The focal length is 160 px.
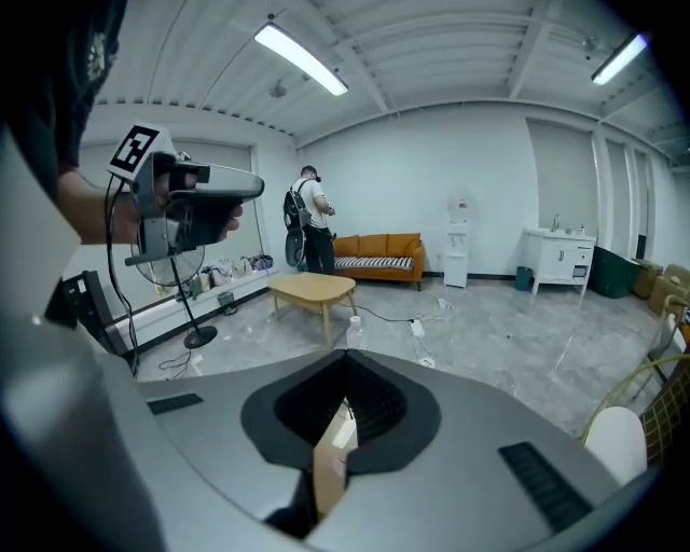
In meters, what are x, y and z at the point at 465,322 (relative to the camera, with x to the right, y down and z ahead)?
(1.131, 0.475, 1.315)

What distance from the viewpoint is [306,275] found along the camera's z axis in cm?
180.9

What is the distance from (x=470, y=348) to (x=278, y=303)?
2.294 meters

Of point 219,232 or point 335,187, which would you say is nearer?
point 219,232

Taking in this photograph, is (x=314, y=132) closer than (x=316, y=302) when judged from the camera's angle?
No

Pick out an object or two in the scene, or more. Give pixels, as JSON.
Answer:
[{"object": "bottle", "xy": [354, 328]}]

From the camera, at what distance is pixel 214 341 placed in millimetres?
1426

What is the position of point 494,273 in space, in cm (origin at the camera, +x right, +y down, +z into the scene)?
(229.0, 1.5, 202.0)

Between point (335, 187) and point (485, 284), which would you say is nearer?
point (485, 284)

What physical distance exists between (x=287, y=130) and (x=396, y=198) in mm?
2527

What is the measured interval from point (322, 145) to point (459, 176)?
2538 millimetres

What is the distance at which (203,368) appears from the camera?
104.4 cm

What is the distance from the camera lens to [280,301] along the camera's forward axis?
233.4 centimetres

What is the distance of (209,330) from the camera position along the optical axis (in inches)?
62.43

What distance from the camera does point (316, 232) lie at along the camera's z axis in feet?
6.666

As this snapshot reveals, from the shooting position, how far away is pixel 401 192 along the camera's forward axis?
7.896ft

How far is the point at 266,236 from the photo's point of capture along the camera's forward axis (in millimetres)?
2748

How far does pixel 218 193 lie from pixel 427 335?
4.997 feet
